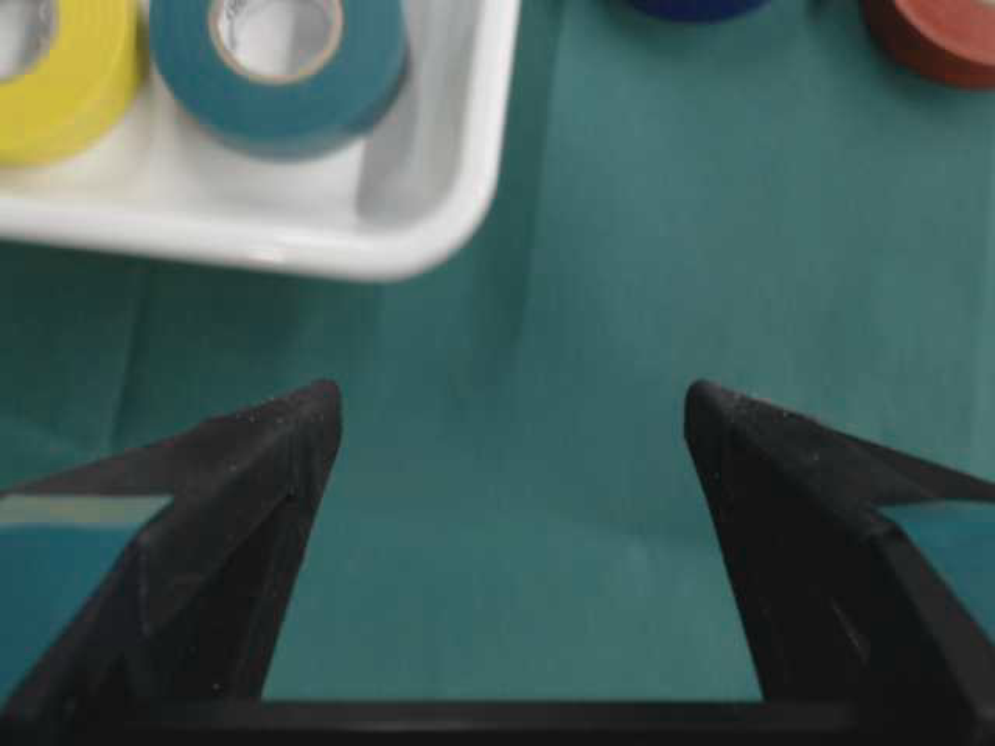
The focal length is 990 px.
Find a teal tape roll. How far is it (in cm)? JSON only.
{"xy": [291, 108], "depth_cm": 27.3}
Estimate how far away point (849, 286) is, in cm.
28.8
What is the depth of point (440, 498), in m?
0.281
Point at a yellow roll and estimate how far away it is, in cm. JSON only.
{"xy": [70, 97], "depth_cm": 27.3}
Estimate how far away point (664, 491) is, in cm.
28.1
